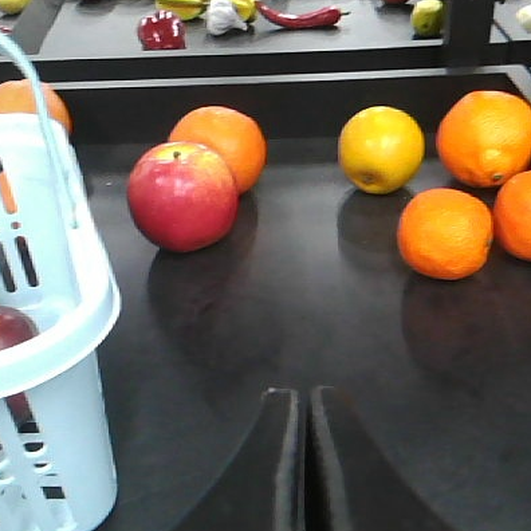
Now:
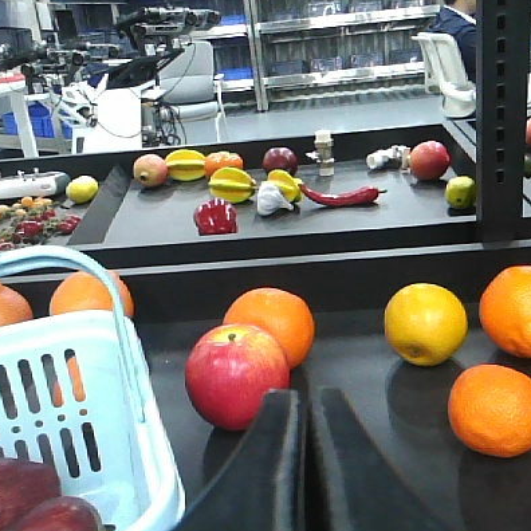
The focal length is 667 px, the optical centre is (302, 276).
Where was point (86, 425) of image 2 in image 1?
[20, 239]
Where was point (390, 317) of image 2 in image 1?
[345, 141]
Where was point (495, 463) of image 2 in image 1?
[439, 285]
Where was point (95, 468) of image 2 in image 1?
[33, 283]
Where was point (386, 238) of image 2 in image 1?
[346, 60]
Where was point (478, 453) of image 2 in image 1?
[423, 276]
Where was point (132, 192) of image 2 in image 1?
[69, 4]
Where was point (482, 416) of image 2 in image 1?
[430, 239]
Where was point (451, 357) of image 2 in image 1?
[404, 185]
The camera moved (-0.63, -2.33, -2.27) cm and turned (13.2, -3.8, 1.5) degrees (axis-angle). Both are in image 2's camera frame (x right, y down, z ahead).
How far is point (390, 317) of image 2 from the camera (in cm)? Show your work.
In image 1: (345, 141)
Lens distortion: small
With the camera's turn undone = (345, 141) rotated by (-13.2, 3.8, -1.5) degrees = (387, 295)
Disparity in y = 295 - 317 = -22 px
Pixels from centre = 295 - 276 = 19 px
Depth = (focal length * move down - pixels from centre * move ahead) / disparity = (667 * (-2.33) - 19 * (-2.27)) / (-22) = (-1554.11 - (-43.13)) / (-22) = -1510.98 / (-22) = 68.7 cm
